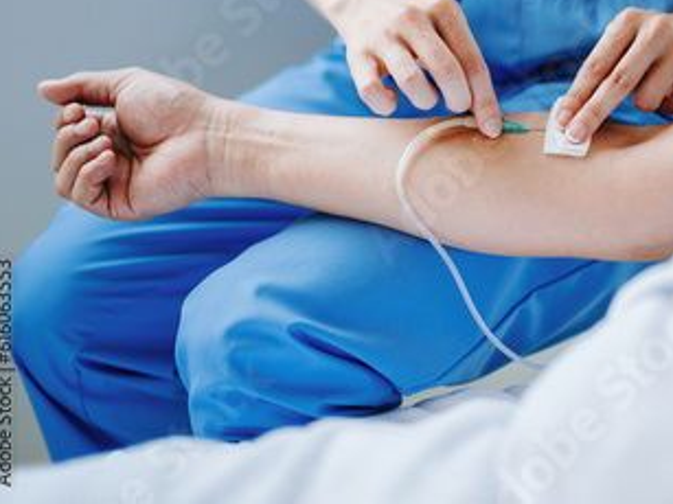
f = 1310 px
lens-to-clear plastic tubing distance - 79 centimeters
